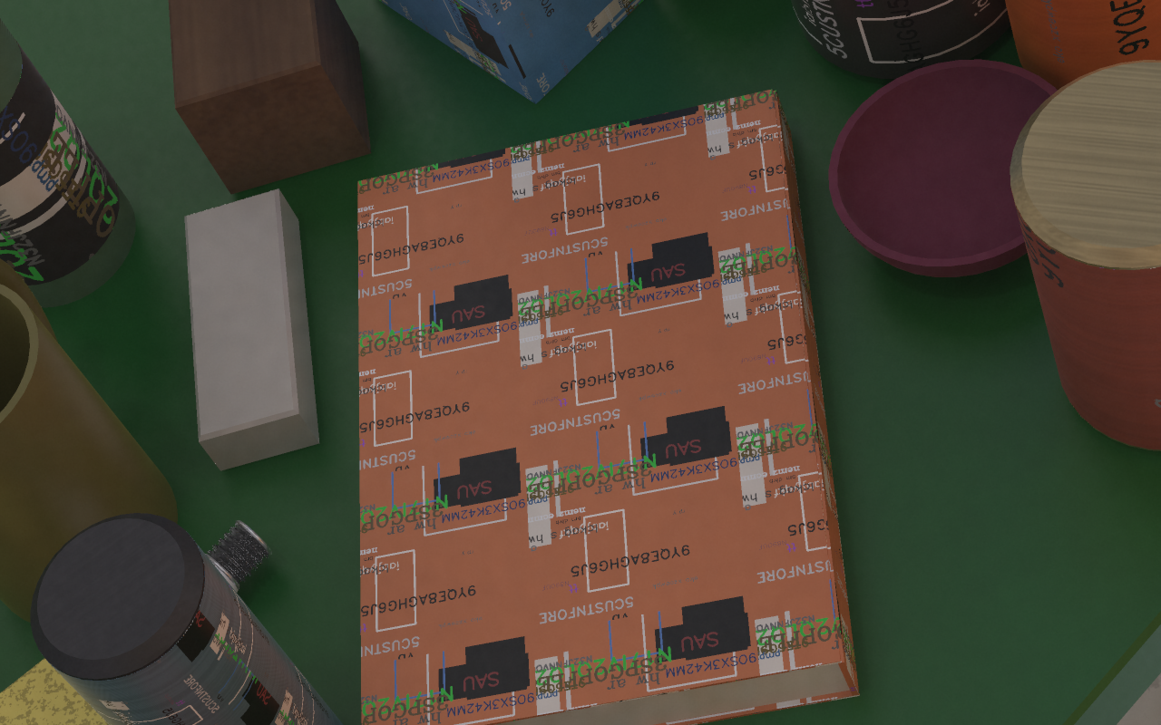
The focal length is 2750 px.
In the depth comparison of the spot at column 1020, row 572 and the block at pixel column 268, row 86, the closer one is the spot at column 1020, row 572.
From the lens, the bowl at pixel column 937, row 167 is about 93.8 cm away.
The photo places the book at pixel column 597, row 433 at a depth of 89.3 cm.
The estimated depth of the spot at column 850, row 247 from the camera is 93.5 cm.
